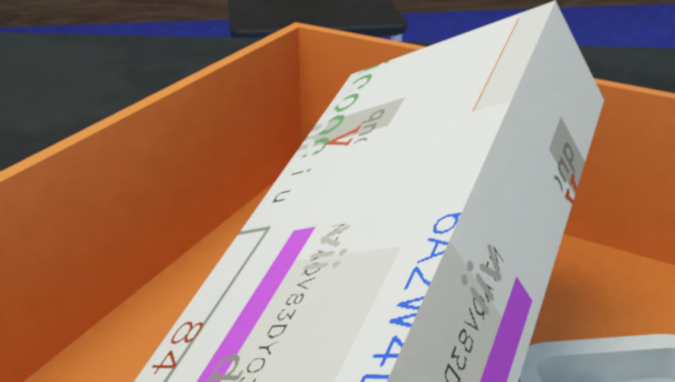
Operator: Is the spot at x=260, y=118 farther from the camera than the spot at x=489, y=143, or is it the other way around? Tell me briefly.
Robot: The spot at x=260, y=118 is the farther one.
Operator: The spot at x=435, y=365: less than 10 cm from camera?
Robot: nope
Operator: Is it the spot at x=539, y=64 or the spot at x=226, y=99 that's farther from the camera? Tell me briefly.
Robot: The spot at x=226, y=99 is the farther one.
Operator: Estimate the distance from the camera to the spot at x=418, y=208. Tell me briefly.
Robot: Its depth is about 17.0 cm.
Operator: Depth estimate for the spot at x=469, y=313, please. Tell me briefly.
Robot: Somewhere near 15.4 cm.
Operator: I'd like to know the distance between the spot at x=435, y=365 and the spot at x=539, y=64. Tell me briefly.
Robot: Estimated: 10.0 cm.
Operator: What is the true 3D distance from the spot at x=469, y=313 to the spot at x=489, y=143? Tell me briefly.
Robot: Around 4.5 cm.
